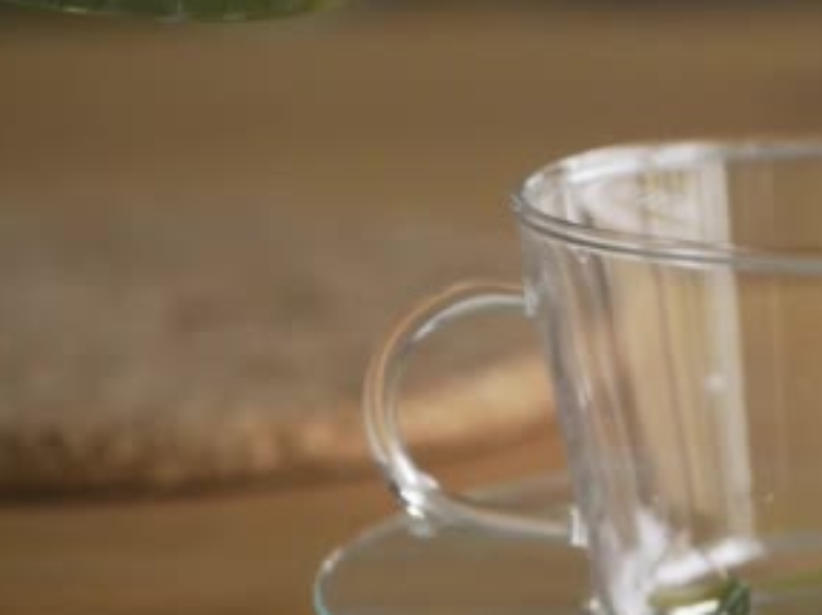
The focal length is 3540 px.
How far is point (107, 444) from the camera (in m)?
0.597
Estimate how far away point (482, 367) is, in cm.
63.6
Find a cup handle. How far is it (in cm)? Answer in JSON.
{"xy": [390, 424], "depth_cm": 52.5}
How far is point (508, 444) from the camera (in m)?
0.638
